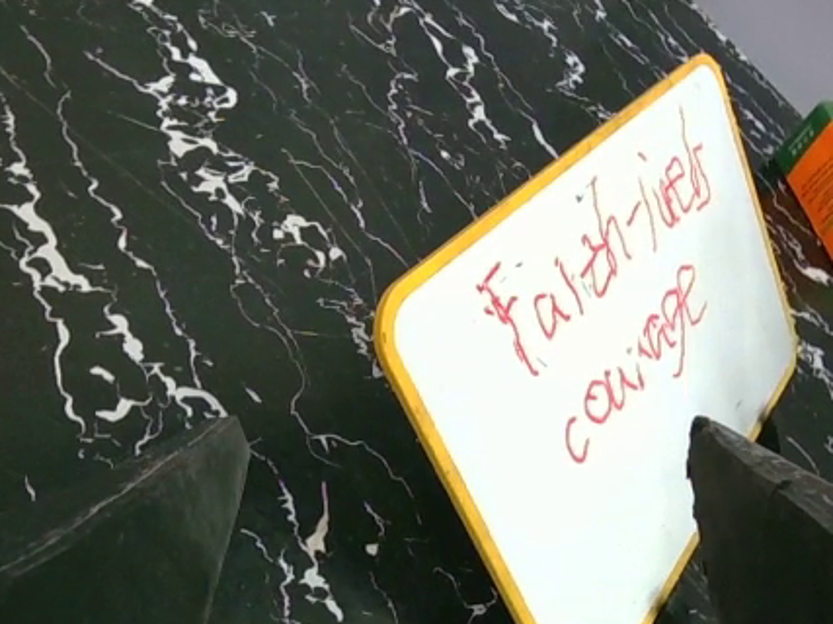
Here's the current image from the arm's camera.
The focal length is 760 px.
The distance from the fingertips to the whiteboard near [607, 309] is 20.8cm.
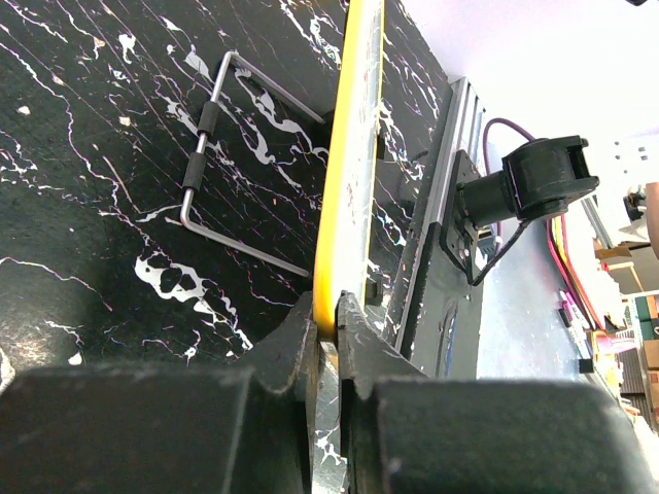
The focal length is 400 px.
The distance from the fingertips to the board near [348, 133] is 6.1cm.
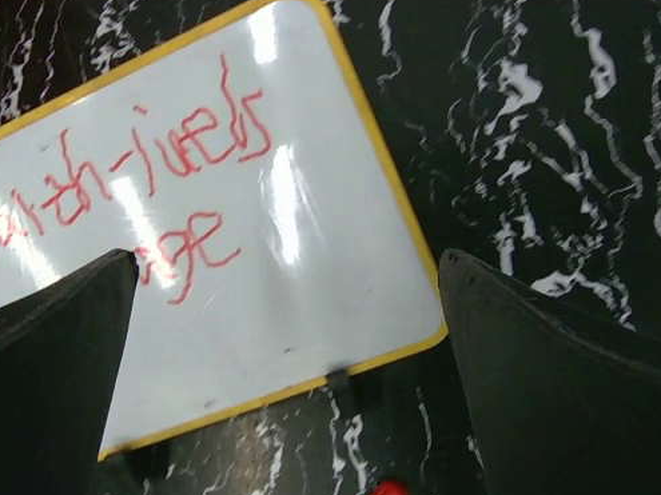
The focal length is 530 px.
The distance from the fingertips to the whiteboard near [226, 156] is 13.9cm.
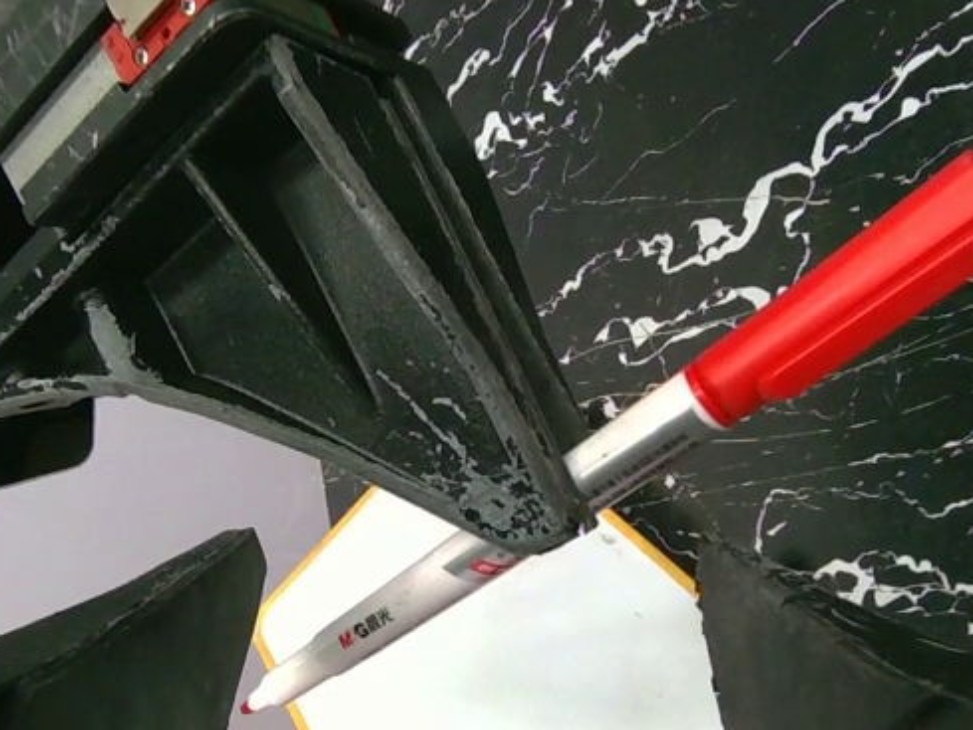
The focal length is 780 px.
The distance from the fingertips to the red-capped white marker is 9.4cm.
